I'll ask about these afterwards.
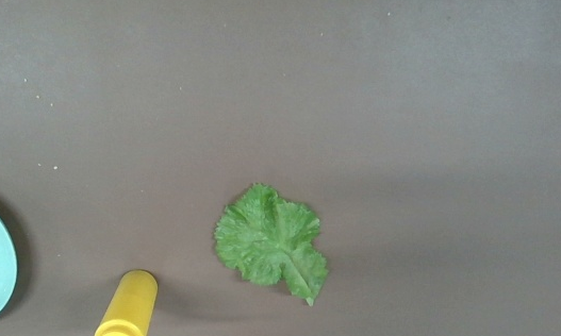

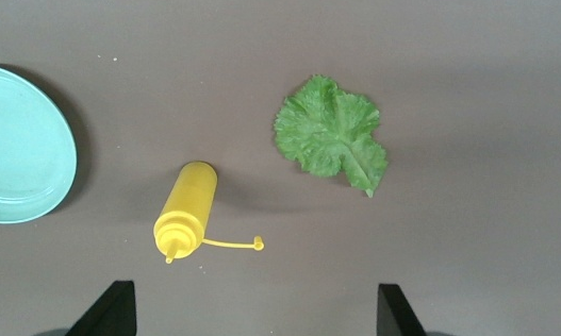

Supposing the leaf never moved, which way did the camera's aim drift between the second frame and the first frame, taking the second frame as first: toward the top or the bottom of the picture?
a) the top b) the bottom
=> a
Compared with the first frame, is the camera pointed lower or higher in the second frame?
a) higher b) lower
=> b
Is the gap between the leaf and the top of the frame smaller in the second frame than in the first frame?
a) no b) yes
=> b
